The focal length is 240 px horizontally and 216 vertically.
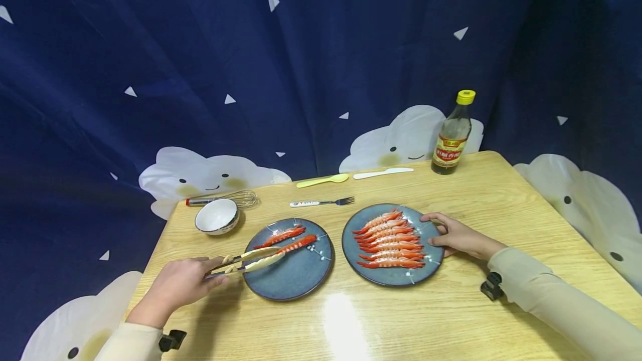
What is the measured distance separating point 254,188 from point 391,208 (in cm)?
41.1

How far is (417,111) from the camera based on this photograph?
1.865 feet

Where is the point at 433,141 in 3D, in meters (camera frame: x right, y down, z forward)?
(0.312, -0.117, 0.646)

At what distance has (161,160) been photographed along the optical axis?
63.2 cm

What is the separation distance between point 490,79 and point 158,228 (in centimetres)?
91.6

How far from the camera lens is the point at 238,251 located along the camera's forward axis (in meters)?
0.594

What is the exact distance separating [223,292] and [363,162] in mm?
505

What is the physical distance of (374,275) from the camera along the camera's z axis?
1.613 feet

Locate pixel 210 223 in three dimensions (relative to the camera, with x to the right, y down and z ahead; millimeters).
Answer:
(-273, 120, 607)

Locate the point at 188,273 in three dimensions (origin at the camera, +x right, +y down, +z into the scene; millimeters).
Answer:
(-210, 168, 387)

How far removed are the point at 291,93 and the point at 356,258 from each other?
412 millimetres

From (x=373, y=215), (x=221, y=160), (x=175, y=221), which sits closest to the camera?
(x=373, y=215)

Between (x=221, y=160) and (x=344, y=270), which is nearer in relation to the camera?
(x=344, y=270)

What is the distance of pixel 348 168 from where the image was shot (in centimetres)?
71.7

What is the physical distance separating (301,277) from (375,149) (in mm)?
405

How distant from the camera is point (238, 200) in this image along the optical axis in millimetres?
686

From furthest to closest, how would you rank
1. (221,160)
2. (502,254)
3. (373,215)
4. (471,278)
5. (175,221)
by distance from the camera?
(175,221) > (221,160) > (373,215) > (471,278) > (502,254)

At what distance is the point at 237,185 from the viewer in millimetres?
734

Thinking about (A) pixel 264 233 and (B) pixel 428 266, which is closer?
(B) pixel 428 266

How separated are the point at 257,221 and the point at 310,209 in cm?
15.1

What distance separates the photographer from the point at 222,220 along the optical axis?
0.605m

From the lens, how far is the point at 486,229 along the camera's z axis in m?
0.529

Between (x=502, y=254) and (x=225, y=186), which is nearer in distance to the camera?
(x=502, y=254)
